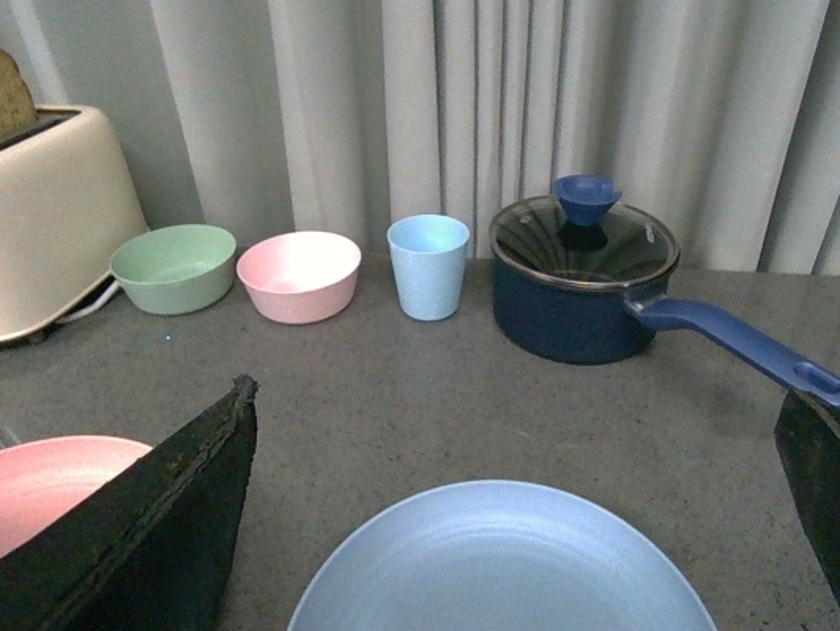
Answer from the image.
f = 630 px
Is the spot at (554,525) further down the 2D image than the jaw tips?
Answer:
Yes.
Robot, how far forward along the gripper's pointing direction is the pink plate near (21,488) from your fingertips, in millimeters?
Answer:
198 millimeters forward.
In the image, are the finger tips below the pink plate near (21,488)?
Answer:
No.
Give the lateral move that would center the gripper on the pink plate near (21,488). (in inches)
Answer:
11.5 inches to the left to line up with the pink plate near (21,488).
